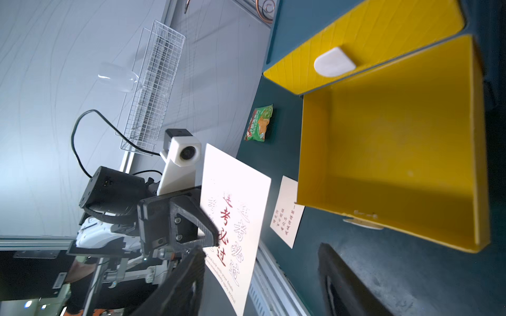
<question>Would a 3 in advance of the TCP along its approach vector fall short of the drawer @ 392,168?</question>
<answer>Yes</answer>
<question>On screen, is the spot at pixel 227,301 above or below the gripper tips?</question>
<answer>Below</answer>
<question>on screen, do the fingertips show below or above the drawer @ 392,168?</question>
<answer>Below</answer>
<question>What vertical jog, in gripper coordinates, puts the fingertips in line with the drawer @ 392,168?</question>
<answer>Down by 1.5 in</answer>
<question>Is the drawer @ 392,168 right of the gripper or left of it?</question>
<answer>right</answer>
